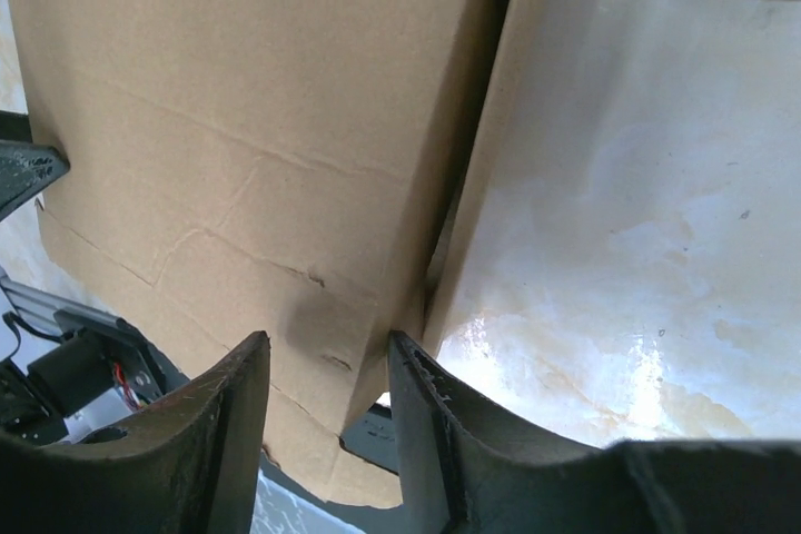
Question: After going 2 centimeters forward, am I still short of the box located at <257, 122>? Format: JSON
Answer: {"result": true}

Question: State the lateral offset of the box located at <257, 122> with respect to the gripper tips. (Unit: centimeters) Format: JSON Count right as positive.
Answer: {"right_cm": -2.0}

